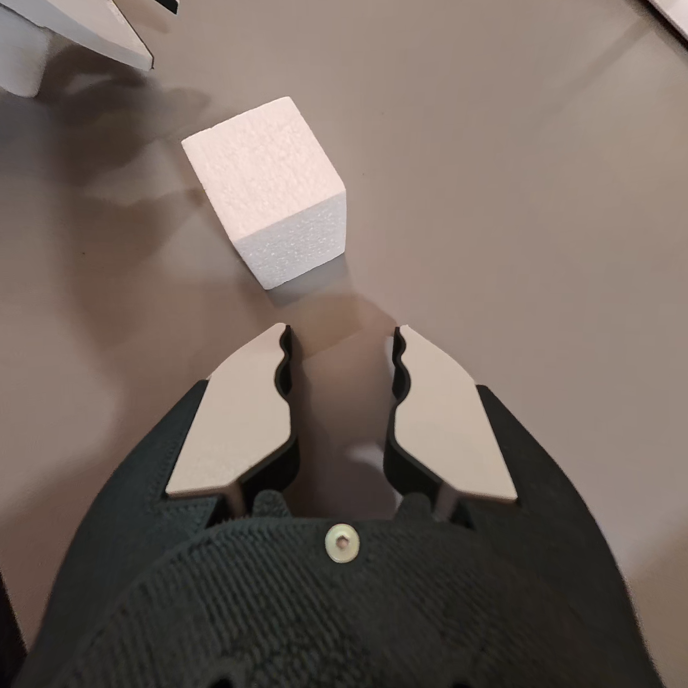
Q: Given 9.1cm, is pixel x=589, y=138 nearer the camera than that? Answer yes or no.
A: No
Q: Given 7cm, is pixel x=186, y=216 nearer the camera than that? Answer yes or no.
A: No
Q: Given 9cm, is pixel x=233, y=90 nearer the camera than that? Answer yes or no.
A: No
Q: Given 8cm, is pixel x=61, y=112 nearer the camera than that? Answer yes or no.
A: No
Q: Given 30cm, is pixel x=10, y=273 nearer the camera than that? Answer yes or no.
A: Yes
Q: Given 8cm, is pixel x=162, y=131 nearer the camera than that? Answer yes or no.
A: No
